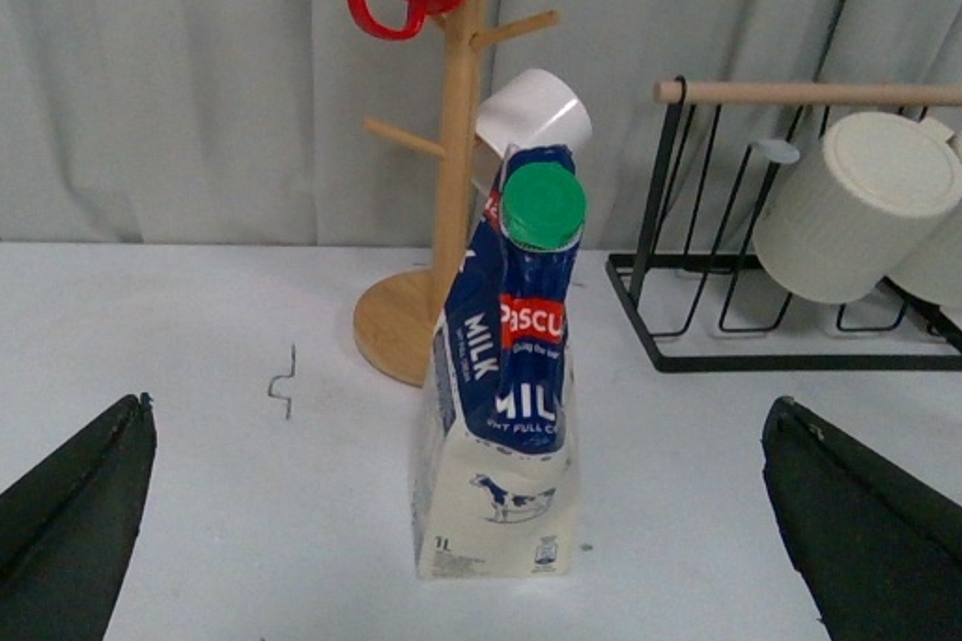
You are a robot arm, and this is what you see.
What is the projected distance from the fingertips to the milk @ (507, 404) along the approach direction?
Approx. 13.3 cm
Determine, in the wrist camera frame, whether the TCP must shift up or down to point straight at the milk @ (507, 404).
Down
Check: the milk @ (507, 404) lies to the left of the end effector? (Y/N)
N
